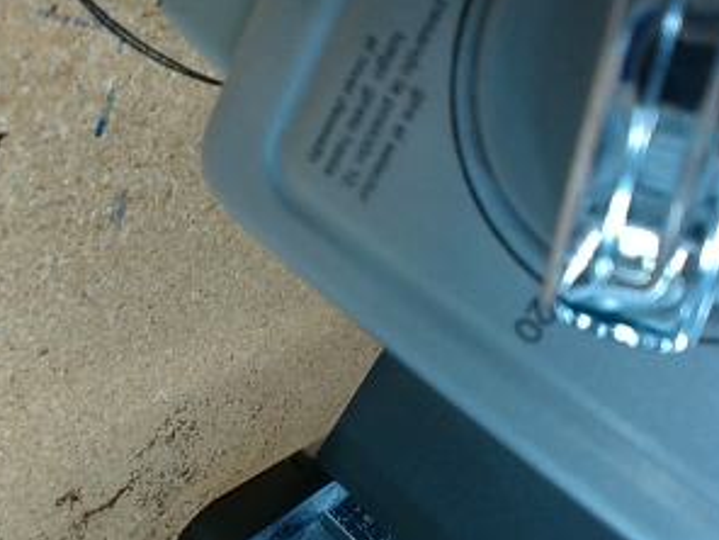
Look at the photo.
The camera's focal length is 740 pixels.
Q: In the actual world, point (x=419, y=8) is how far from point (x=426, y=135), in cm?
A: 1.1 cm
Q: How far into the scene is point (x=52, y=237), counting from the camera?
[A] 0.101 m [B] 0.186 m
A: [B]
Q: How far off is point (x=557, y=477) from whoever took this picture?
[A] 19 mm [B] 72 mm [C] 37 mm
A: [B]
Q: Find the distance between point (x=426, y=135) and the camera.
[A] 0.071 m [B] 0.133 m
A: [A]
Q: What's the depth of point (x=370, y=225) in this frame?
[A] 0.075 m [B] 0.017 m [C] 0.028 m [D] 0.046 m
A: [A]
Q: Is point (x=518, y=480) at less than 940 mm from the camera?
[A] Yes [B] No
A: [A]
